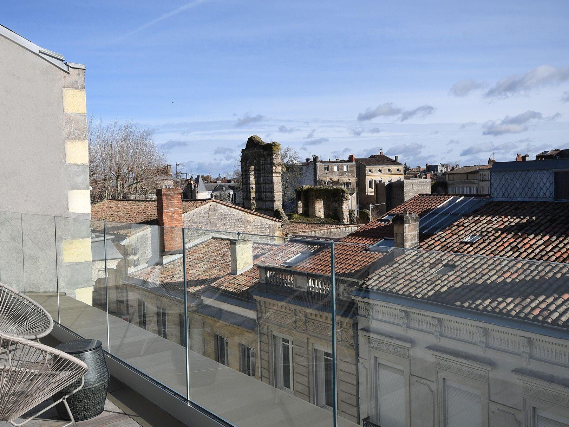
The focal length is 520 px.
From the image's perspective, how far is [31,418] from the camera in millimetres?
2353

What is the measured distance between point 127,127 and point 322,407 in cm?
2860

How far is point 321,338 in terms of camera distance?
7.15 ft

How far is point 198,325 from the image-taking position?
9.58 feet

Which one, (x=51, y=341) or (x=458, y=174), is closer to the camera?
(x=51, y=341)

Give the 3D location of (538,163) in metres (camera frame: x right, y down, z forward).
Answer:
(7.17, -1.42, 14.75)

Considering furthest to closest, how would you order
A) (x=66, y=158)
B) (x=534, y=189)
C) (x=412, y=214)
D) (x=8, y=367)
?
(x=534, y=189)
(x=412, y=214)
(x=66, y=158)
(x=8, y=367)

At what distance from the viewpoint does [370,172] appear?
5644 centimetres

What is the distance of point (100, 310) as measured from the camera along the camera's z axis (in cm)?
401

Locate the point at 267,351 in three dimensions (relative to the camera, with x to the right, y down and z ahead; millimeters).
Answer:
(-80, 646, 2434)

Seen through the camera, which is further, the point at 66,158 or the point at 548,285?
the point at 66,158

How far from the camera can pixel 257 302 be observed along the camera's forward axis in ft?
8.13

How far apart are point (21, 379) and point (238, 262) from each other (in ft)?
3.63

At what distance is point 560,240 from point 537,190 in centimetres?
405

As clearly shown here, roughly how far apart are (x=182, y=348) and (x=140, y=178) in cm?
2741

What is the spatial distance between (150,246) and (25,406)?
4.14 feet

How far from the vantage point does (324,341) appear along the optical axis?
217 centimetres

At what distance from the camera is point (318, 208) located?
2818 cm

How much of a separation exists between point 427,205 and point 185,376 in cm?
1364

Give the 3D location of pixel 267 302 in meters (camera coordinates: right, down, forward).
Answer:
(-0.08, 0.42, 2.44)

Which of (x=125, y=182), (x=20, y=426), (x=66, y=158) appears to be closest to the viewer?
(x=20, y=426)

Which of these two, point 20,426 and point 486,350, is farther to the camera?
point 20,426

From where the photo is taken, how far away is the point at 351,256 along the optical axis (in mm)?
2038
